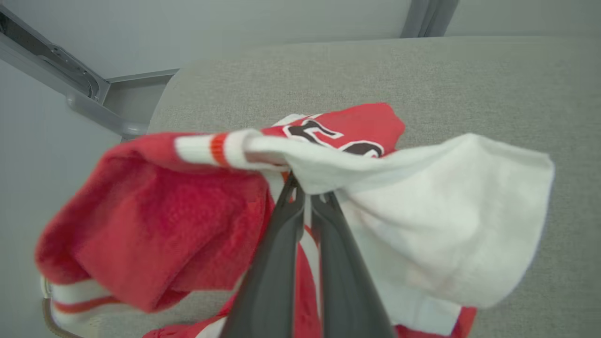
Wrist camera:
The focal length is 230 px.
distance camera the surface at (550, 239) From the lens, the surface at (550, 239) is about 186 millimeters away.
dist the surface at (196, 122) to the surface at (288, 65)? As the crow flies, the surface at (196, 122) to the surface at (288, 65) is 139 millimeters.
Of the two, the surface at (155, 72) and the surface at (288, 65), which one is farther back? For the surface at (155, 72) versus the surface at (288, 65), the deeper object is the surface at (155, 72).
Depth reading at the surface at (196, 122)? The surface at (196, 122) appears at a camera distance of 283 millimeters.
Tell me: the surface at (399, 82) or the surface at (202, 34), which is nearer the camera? Looking at the surface at (399, 82) and the surface at (202, 34), the camera sits closer to the surface at (399, 82).
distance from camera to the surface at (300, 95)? The distance between the lens and the surface at (300, 95) is 277 millimeters.
